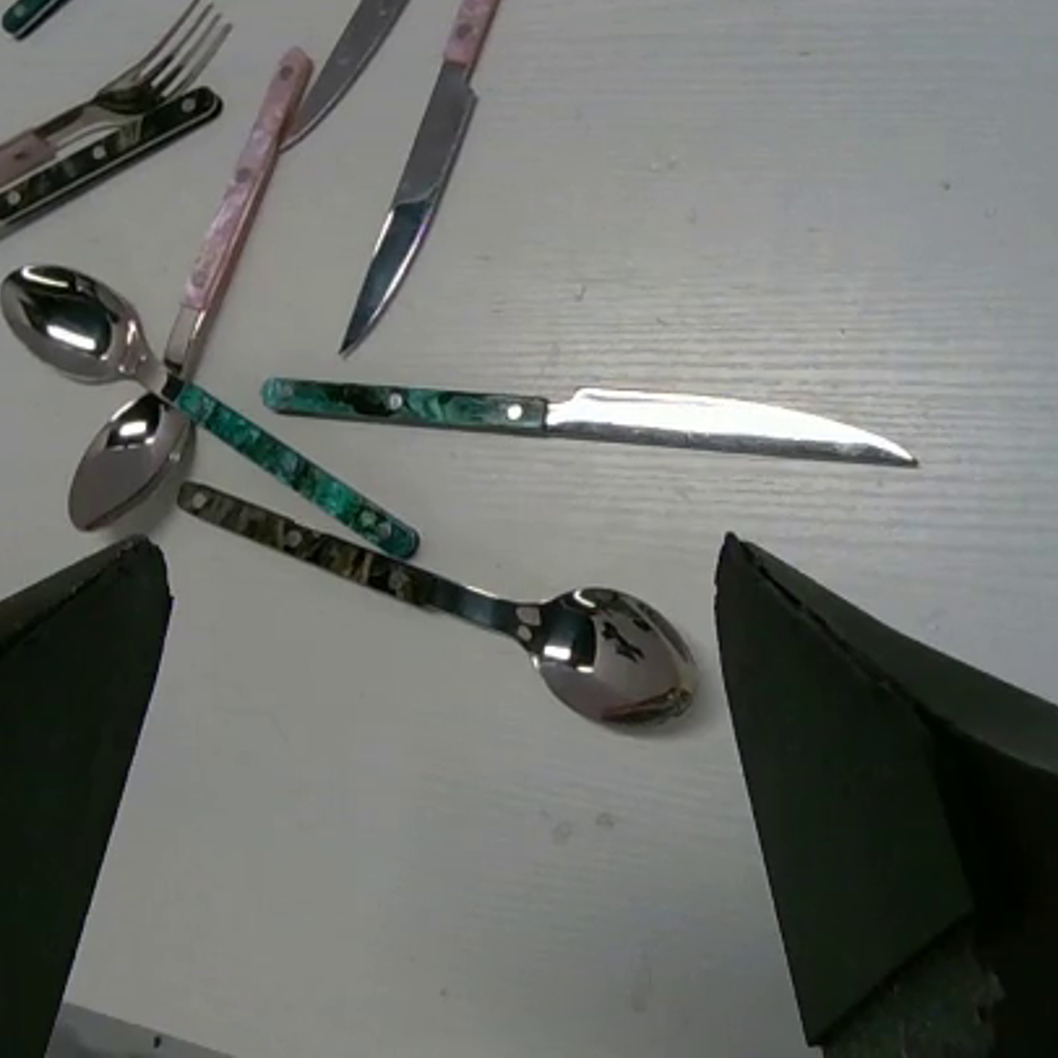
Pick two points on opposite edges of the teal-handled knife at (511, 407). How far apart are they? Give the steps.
Real span ~ 22.7 cm
Edge pixels: (264, 386), (887, 439)
Apparent span = sqrt((887 - 264)**2 + (439 - 386)**2) = 625 px
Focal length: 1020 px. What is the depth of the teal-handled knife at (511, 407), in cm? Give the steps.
Distance from the camera = focal length * real span / apparent span = 1020 * 22.7 / 625 = 37.0 cm
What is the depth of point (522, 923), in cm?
33.7
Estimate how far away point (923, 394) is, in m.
0.323
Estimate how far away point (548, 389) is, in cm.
36.5
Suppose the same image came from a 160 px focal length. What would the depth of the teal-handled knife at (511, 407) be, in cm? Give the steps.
Distance from the camera = focal length * real span / apparent span = 160 * 22.7 / 625 = 5.8 cm
